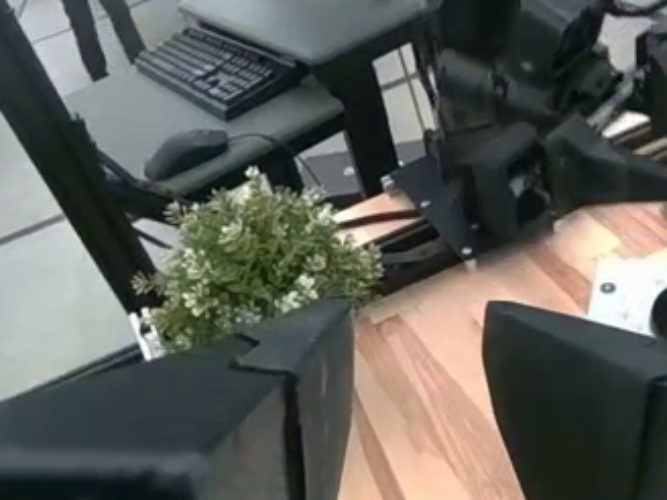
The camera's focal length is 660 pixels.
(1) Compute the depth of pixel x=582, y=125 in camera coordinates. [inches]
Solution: 14.9 inches
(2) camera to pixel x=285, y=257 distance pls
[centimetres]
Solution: 50.7 centimetres
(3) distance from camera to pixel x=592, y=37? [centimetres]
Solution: 40.0 centimetres
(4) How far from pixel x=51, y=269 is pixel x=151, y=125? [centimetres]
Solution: 188.2 centimetres
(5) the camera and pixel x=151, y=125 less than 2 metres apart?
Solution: Yes
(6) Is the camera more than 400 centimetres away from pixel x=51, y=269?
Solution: No
